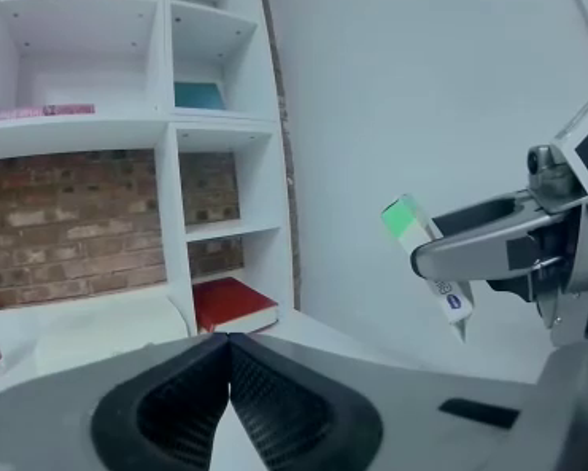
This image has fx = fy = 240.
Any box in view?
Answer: Yep.
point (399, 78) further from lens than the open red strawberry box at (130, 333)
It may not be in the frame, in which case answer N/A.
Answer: N/A
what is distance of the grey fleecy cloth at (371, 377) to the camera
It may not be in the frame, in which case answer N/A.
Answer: N/A
